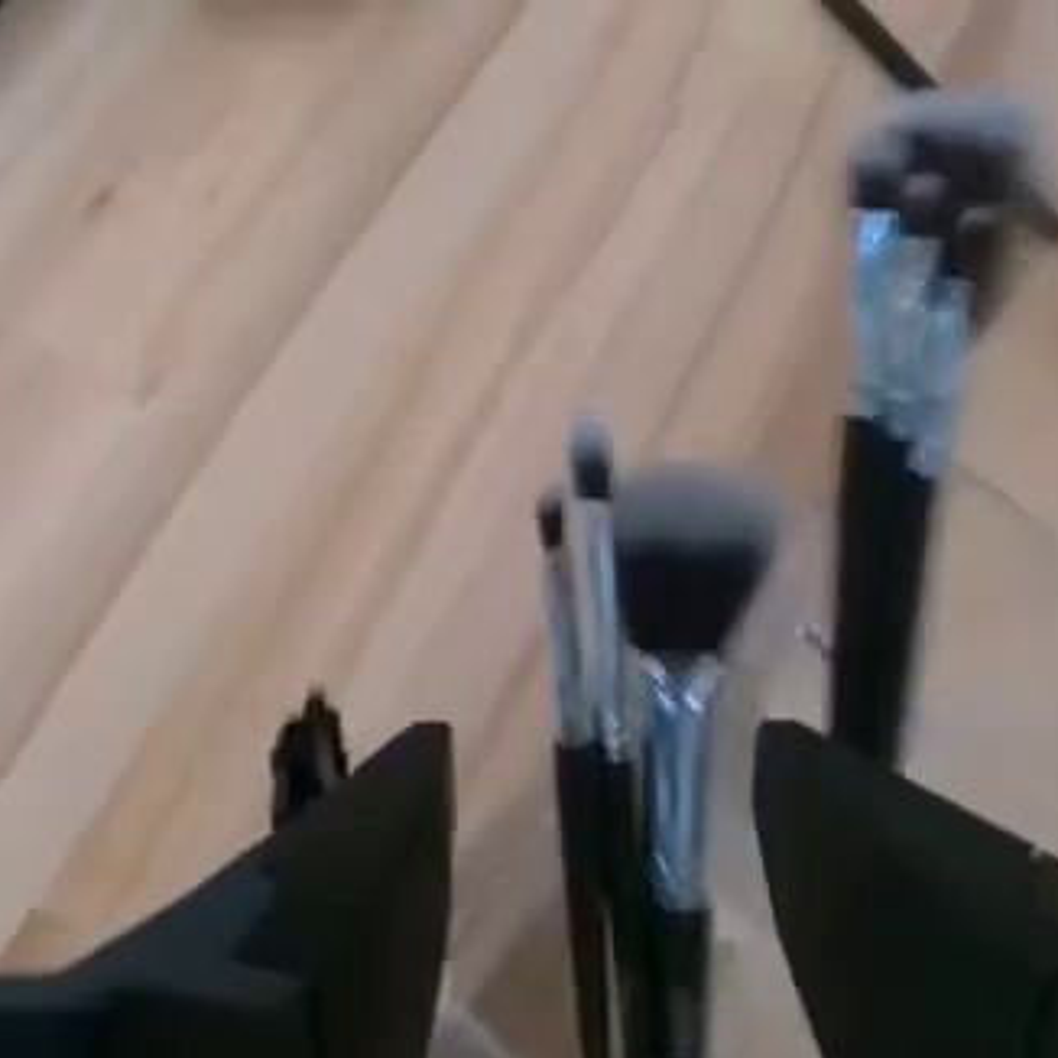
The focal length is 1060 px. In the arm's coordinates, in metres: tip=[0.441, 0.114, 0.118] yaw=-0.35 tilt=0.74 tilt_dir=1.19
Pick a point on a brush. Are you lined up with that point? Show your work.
Brush: at (728, 556)
Where the gripper would land, going straight down: (556, 903)
Error right in the picture ≈ 0.019 m
Error up in the picture ≈ 0.036 m
Picture right, in the arm's axes = (cos(yaw), sin(yaw)) = (cos(-0.35), sin(-0.35)) = (0.939, -0.343)
Picture up, in the arm's axes = (-sin(yaw), cos(yaw)) = (0.343, 0.939)
Move = error right * picture right + error up * picture up = 0.019 * (0.939, -0.343) + 0.036 * (0.343, 0.939) = (0.030, 0.027) m
Goal = tip + move = (0.441, 0.114) + (0.030, 0.027) = (0.471, 0.141) m
Length of the move = sqrt(0.030^2 + 0.027^2) = 0.040 m
Lined up (within 0.02 m)? 0.040 >= 0.02, so no
